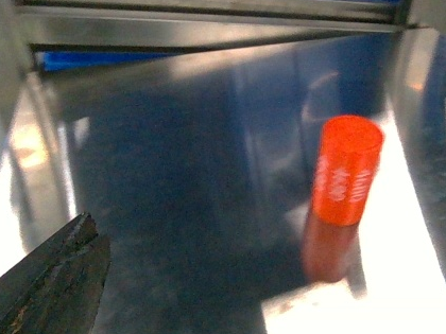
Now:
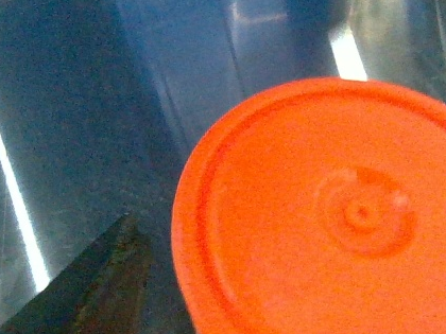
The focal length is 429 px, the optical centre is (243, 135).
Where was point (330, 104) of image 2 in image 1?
[366, 124]
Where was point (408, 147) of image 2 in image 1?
[381, 133]
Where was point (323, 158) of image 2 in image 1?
[363, 133]
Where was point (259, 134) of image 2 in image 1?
[351, 128]
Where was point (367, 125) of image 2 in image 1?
[373, 128]
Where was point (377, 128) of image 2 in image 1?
[375, 129]
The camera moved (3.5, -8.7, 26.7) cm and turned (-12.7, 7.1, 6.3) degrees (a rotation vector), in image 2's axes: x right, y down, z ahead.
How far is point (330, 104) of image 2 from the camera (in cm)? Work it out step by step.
Match in image 1: (366, 124)
Lens distortion: small
Corrected for the turn = (366, 124) rotated by (12.7, -7.1, -6.3) degrees = (306, 18)
Shift in y = 18 - 104 = -86 px
Pixels from centre = 18 - 135 = -117 px
Depth = (focal length × move down - pixels from centre × move ahead) / shift = (429 × (-8.7) - (-117) × 26.7) / (-86) = (-3732.3 - (-3123.9)) / (-86) = -608.4 / (-86) = 7.1 cm
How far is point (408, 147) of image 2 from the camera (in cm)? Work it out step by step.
Match in image 1: (381, 133)
Lens distortion: small
Corrected for the turn = (381, 133) rotated by (12.7, -7.1, -6.3) degrees = (321, 25)
Shift in y = 25 - 147 = -122 px
Pixels from centre = 25 - 135 = -110 px
Depth = (focal length × move down - pixels from centre × move ahead) / shift = (429 × (-8.7) - (-110) × 26.7) / (-122) = (-3732.3 - (-2937)) / (-122) = -795.3 / (-122) = 6.5 cm
